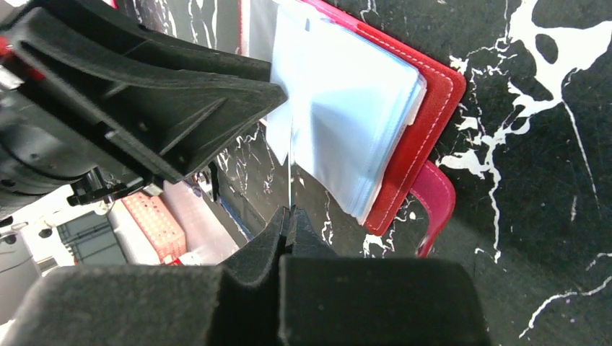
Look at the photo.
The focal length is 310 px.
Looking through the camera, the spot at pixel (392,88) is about 5.3 inches away.
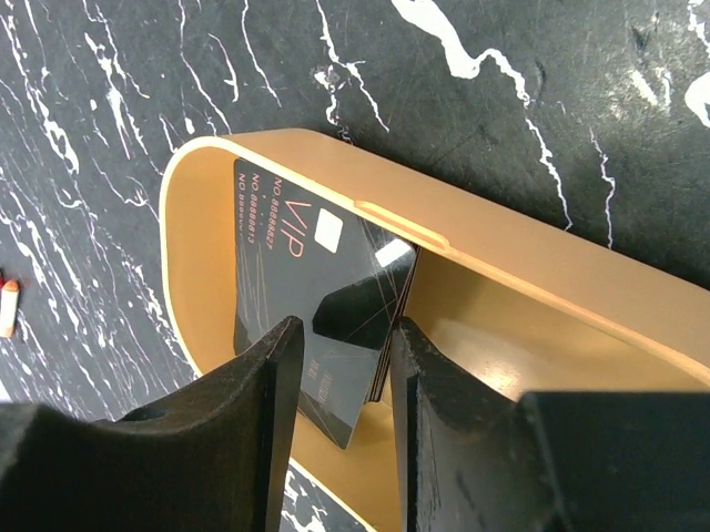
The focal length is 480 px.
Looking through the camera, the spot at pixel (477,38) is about 4.9 inches away.
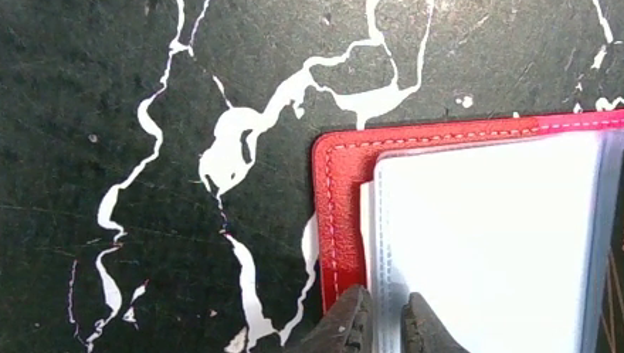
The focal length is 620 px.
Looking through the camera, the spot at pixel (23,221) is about 5.5 inches away.
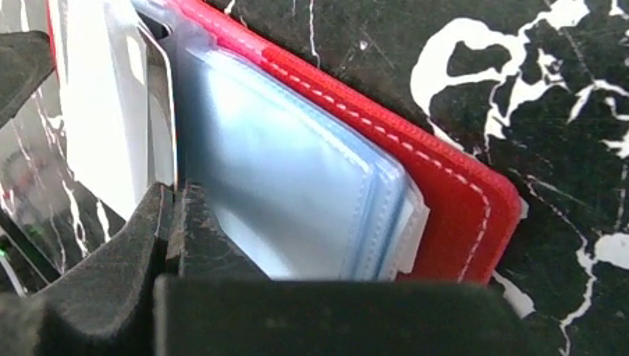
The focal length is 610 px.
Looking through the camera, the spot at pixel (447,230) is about 4.5 inches away.
